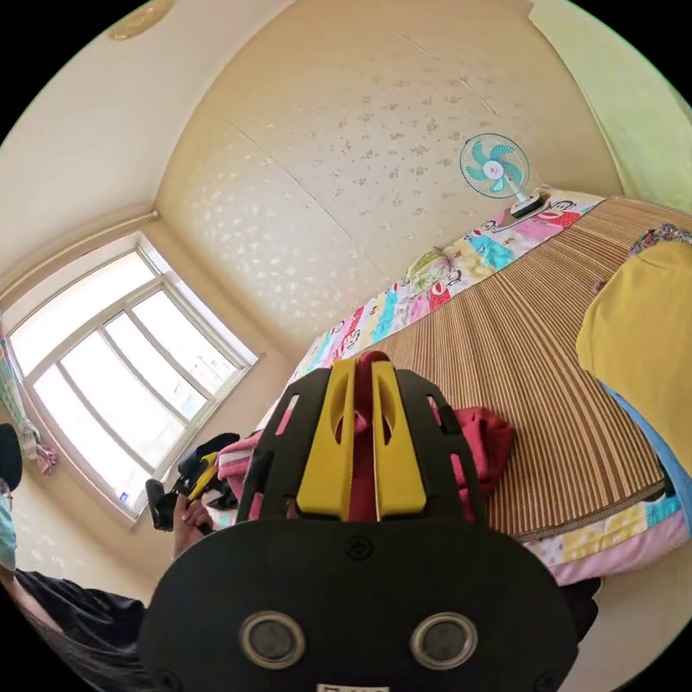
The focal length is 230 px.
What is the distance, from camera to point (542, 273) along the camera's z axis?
629 mm

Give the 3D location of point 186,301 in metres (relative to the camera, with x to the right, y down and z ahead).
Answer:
(-1.772, -0.516, 2.288)

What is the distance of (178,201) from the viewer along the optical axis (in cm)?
204.0

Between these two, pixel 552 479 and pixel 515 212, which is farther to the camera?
pixel 515 212

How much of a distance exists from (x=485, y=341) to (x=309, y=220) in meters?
1.741

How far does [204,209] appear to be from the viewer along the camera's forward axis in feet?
6.636

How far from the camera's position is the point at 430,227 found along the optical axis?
5.187 feet

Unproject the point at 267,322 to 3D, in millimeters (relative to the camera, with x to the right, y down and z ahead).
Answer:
(-870, -261, 2534)

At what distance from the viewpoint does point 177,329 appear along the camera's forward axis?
2.181m

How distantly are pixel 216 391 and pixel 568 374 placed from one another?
2623 mm

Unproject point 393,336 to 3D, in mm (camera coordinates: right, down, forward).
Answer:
(241, -51, 1184)

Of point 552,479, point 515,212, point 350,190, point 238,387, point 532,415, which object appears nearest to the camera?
point 552,479

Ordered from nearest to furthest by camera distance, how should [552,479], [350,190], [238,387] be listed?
[552,479]
[350,190]
[238,387]

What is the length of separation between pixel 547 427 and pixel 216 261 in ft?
9.487

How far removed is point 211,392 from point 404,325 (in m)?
2.011

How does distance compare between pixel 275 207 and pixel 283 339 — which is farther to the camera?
pixel 283 339

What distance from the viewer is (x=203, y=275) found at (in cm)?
240.2

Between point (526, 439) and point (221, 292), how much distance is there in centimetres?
285.7

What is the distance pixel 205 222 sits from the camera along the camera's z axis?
2093 mm

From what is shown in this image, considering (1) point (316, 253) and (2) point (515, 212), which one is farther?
(1) point (316, 253)

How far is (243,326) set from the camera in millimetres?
2469

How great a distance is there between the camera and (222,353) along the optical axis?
2.377m

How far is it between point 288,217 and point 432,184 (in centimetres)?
119.3
